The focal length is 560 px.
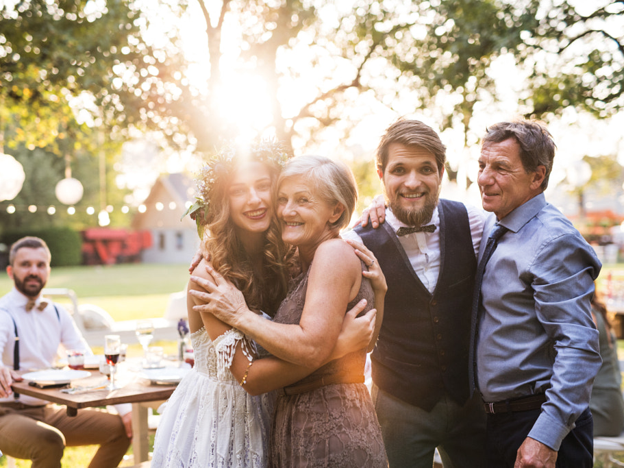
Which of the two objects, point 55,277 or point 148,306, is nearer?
point 148,306

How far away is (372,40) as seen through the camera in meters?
7.24

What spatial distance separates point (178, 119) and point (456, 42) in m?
3.65

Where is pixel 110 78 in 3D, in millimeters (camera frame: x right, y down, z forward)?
(-2286, -1765, 6300)

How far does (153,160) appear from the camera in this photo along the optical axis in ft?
38.2

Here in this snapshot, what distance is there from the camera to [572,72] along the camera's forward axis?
6496mm

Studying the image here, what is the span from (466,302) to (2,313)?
328 centimetres

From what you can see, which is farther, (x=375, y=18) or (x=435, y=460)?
(x=375, y=18)

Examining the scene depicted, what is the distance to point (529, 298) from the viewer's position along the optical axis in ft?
7.12

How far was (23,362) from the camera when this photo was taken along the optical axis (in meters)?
4.03

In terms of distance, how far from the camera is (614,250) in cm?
2878

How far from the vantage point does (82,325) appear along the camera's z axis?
8.14m

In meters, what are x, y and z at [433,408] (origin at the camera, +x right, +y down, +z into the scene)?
(0.53, 0.77, 2.47)

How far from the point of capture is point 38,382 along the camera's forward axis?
133 inches

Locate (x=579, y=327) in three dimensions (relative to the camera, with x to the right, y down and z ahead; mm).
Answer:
(951, 334, 2008)

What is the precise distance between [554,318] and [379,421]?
0.98 m

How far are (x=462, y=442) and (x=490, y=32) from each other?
474 cm

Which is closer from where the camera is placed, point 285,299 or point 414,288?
point 285,299

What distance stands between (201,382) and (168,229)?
39.0 metres

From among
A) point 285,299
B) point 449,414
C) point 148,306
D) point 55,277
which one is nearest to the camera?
point 285,299

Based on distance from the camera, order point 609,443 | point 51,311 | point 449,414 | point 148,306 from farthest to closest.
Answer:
point 148,306
point 51,311
point 609,443
point 449,414

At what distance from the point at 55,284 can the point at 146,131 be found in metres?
16.4

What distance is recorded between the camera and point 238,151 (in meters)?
2.27
